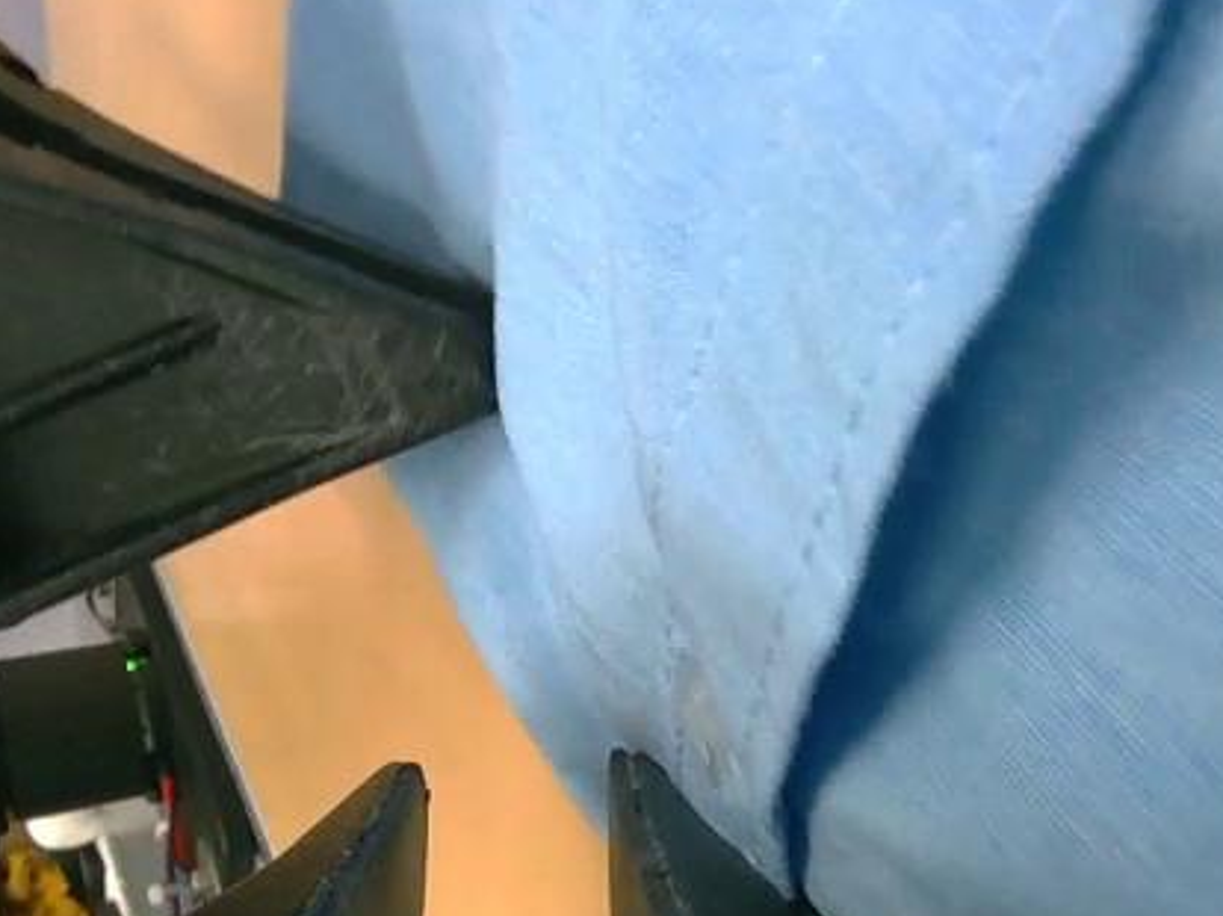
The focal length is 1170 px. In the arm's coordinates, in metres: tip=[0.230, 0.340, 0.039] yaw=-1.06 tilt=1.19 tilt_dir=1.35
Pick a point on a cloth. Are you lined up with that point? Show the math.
Cloth: at (1121, 193)
Going straight down, the gripper lands at: (575, 772)
Offset right in the picture ≈ 0.076 m
Offset up in the picture ≈ 0.062 m
Picture right, in the arm's axes = (cos(yaw), sin(yaw)) = (cos(-1.06), sin(-1.06)) = (0.489, -0.872)
Picture up, in the arm's axes = (-sin(yaw), cos(yaw)) = (0.872, 0.489)
Move = offset right × picture right + offset up × picture up = 0.076 × (0.489, -0.872) + 0.062 × (0.872, 0.489) = (0.091, -0.036) m
New position = tip + move = (0.230, 0.340) + (0.091, -0.036) = (0.321, 0.304) m
Distance to move = √(0.091² + (-0.036)²) = 0.098 m
Lined up (within 0.02 m)? 0.098 ≥ 0.02, so no
